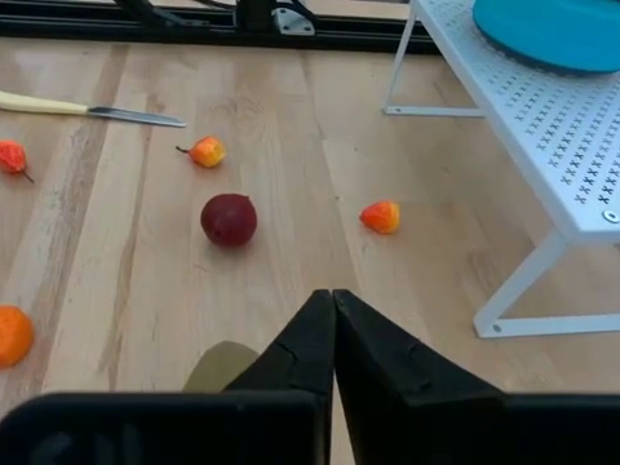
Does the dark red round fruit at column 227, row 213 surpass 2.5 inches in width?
No.
